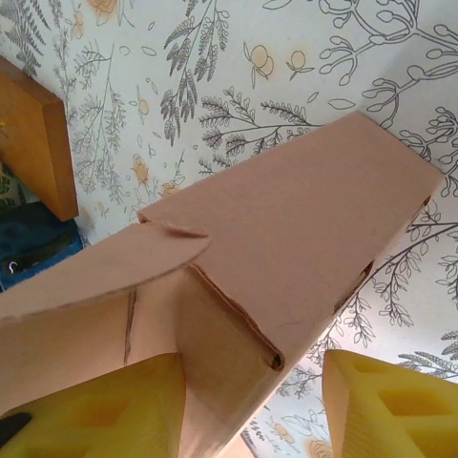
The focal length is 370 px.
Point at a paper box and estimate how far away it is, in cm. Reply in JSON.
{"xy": [298, 223], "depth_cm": 9.4}
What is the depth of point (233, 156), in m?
0.196
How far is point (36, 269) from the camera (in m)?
0.346
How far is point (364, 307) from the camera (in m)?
0.178
